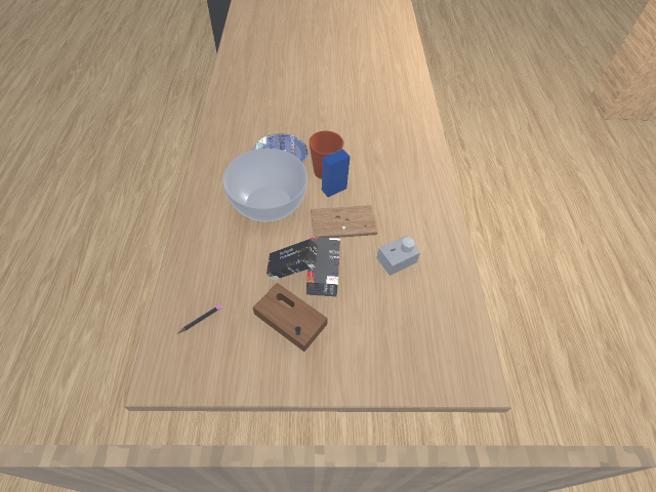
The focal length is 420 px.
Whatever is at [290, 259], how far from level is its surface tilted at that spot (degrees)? 36°.
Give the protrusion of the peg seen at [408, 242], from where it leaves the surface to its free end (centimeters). 2.0 cm.
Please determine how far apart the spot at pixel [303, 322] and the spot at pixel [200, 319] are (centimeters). 19.7 cm.
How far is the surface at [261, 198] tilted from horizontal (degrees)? 0°.
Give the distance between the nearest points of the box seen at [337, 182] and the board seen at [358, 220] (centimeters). 3.9 cm.
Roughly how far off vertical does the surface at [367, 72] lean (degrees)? 90°.
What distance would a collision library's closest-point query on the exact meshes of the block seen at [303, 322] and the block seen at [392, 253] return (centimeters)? 17.1 cm.
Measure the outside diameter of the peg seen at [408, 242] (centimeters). 2.5 cm.
